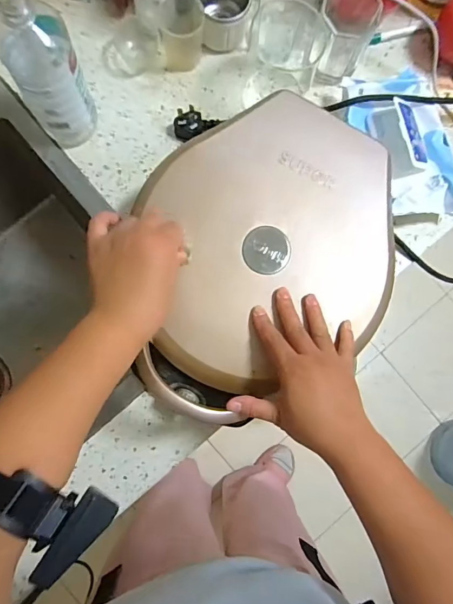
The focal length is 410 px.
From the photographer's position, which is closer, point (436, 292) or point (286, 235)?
point (286, 235)

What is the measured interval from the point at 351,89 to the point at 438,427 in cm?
115.5

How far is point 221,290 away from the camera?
42.4 centimetres

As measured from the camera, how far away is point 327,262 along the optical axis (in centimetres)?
43.7

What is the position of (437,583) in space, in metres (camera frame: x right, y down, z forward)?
(0.148, 0.198, 0.266)

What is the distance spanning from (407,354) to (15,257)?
1.21 metres

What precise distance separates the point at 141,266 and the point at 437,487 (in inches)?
55.91

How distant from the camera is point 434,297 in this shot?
1.40m

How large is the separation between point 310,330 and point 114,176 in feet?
1.06

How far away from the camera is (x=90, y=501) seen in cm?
28.3

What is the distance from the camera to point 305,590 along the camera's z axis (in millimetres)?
293

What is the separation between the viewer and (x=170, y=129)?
1.851ft

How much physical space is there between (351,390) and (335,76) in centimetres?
44.9

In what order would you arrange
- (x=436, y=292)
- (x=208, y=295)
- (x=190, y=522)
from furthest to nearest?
(x=436, y=292), (x=190, y=522), (x=208, y=295)

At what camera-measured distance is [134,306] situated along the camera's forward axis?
1.104 feet

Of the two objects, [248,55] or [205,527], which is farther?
[205,527]

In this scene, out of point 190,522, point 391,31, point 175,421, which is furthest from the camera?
point 190,522

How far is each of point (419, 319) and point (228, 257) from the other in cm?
116.1

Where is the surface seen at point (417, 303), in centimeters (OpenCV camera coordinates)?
(63.5, 1.6, 138.5)

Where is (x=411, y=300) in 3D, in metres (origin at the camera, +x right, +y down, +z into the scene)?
(0.616, 0.006, 1.387)

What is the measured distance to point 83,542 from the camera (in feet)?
0.91

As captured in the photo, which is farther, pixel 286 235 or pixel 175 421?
pixel 175 421

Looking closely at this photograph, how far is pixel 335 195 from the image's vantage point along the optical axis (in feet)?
1.48
